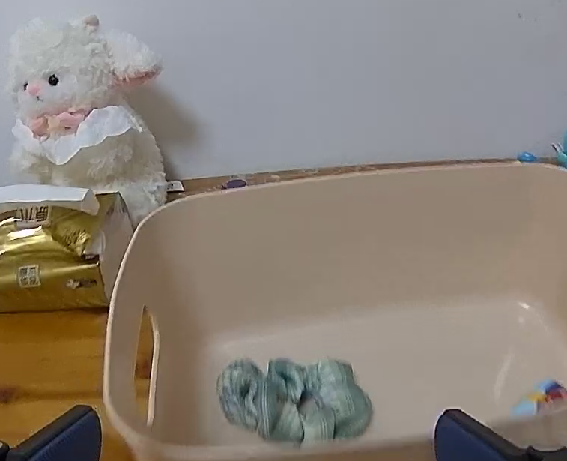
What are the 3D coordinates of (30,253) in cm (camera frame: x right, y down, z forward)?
(-21.4, 1.7, 44.0)

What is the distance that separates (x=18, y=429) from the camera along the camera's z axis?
1.111 ft

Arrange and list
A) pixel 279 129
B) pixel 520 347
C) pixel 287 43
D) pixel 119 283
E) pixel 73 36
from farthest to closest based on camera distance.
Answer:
pixel 279 129 → pixel 287 43 → pixel 73 36 → pixel 520 347 → pixel 119 283

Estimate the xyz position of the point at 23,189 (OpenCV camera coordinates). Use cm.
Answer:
(-21.5, -3.8, 43.1)

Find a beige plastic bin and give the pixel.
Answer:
(419, 241)

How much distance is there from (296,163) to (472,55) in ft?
0.799

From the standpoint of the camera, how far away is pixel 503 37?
1.929 feet

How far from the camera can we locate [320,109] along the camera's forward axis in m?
0.626

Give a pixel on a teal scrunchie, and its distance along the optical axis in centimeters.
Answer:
[296, 399], 32.5 centimeters

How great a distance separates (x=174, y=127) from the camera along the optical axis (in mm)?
626

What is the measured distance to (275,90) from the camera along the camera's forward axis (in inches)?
24.07

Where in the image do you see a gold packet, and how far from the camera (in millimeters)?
[34, 264], 435 millimeters

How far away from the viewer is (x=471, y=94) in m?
0.622

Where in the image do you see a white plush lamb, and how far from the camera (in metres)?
(86,114), 0.500 metres

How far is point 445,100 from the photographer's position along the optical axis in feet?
2.052

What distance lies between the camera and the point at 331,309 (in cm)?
39.8

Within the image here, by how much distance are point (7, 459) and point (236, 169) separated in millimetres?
573

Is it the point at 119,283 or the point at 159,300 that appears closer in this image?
the point at 119,283

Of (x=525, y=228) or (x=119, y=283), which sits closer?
(x=119, y=283)

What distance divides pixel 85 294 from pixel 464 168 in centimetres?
31.1

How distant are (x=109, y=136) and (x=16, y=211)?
0.353 feet
